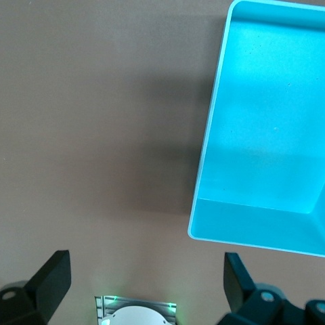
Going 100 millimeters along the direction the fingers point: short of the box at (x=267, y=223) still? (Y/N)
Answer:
Y.
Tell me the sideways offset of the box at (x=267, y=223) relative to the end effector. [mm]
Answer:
right: 185
